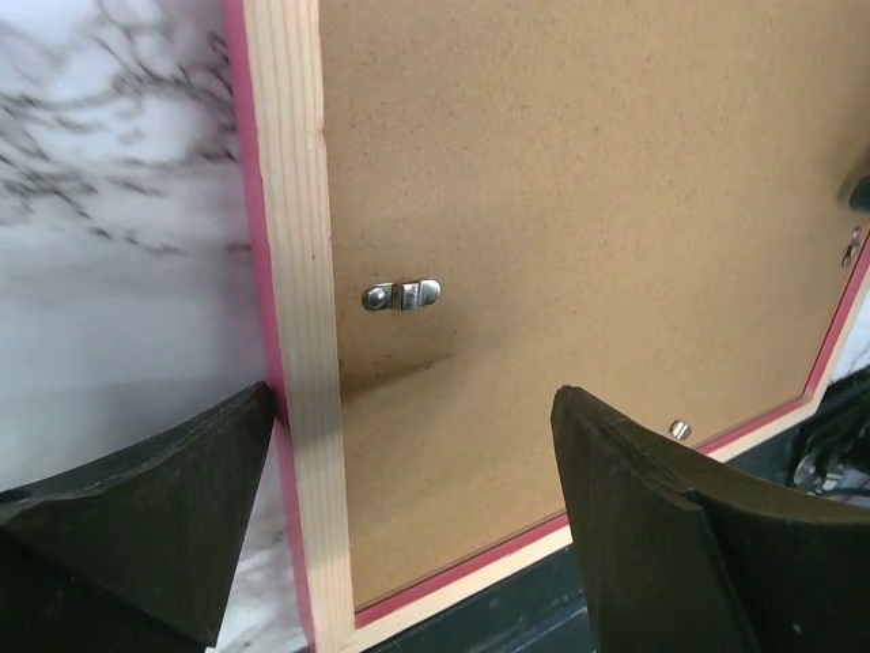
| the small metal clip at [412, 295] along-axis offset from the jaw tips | 3.0 centimeters |
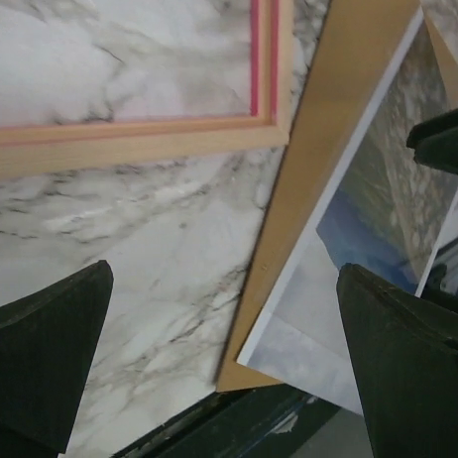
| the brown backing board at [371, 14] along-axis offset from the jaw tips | 28.1 centimeters |
